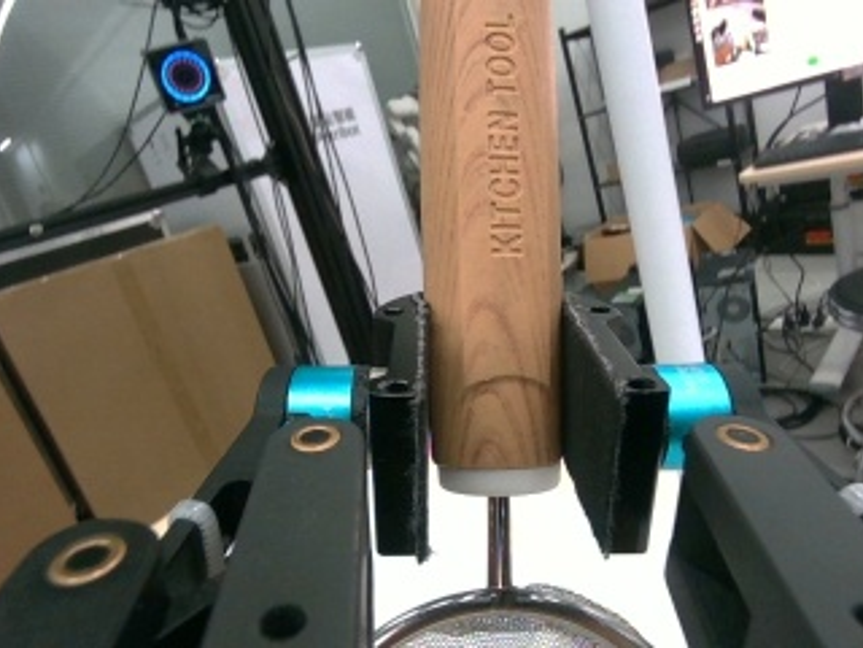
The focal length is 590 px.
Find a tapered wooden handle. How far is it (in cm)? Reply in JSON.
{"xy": [489, 114], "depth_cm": 9.0}
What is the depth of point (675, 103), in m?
2.678
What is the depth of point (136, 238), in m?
1.988
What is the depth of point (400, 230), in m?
2.476
